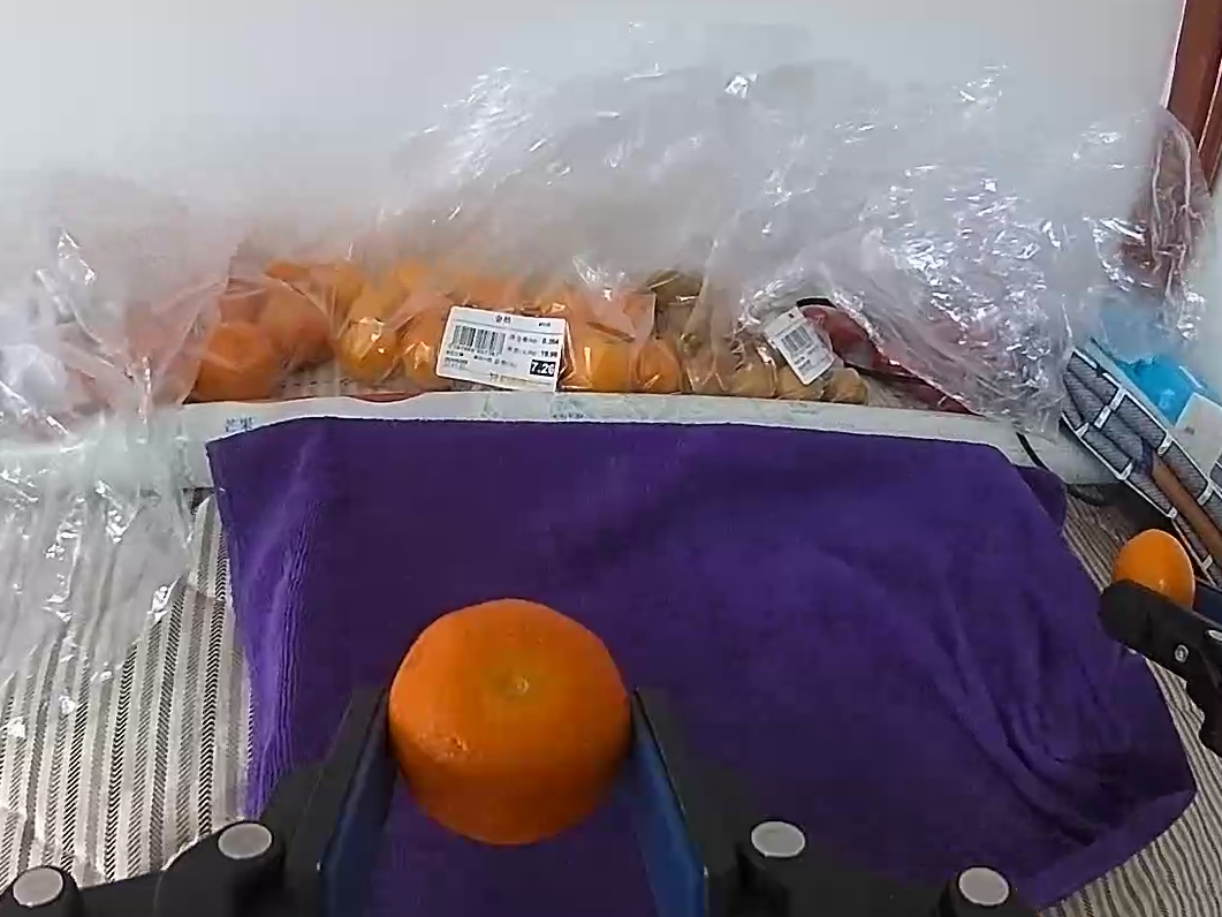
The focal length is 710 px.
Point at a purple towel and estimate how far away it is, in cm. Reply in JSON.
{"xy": [862, 619], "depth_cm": 25.2}
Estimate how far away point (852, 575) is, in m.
0.266
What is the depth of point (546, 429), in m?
0.266
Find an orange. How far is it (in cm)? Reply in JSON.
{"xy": [509, 702], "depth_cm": 10.5}
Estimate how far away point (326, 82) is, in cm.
29.7
